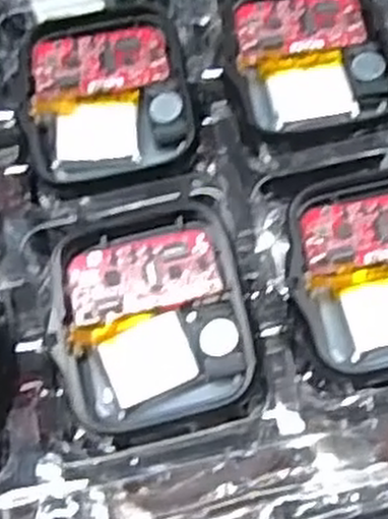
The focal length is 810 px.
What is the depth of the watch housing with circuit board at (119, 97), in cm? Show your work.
Opposite edges: (108, 9), (108, 187)
Physical size ≈ 4.1 cm
Size in the image = 187 − 9 = 178 px
Depth = focal length × physical size / size in the image = 810 × 4.1 / 178 = 18.7 cm
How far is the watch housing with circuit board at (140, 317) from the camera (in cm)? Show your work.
Opposite edges: (120, 215), (171, 423)
Physical size ≈ 4.3 cm
Size in the image = √((171 − 120)² + (423 − 215)²) = 214 px
Depth = focal length × physical size / size in the image = 810 × 4.3 / 214 = 16.3 cm
